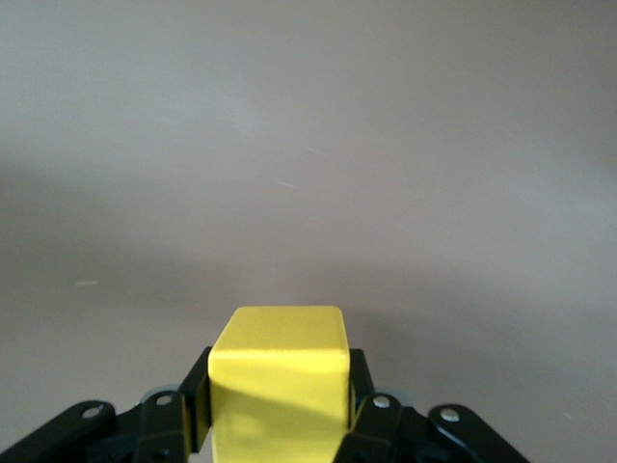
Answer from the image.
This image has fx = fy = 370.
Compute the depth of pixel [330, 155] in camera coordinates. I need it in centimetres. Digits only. 29.0
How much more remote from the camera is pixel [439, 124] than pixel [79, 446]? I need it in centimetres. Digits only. 18.6
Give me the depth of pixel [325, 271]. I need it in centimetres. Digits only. 30.0
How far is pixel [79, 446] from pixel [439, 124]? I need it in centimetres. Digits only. 28.0
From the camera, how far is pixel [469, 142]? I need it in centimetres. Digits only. 28.2
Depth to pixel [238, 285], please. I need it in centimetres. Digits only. 30.7
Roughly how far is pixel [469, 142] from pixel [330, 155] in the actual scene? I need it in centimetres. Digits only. 10.6
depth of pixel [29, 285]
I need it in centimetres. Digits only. 32.0
